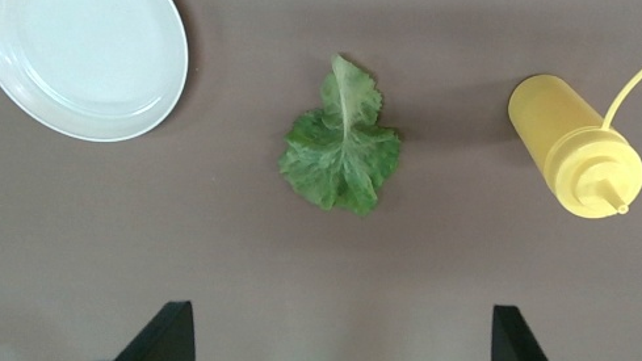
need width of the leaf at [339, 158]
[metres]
Maybe 0.109 m.
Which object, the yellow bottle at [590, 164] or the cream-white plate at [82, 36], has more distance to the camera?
The cream-white plate is more distant.
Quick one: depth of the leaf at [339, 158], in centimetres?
It's 51.4 cm away.
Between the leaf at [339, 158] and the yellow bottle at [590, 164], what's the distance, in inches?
Around 9.9 in, point to point.
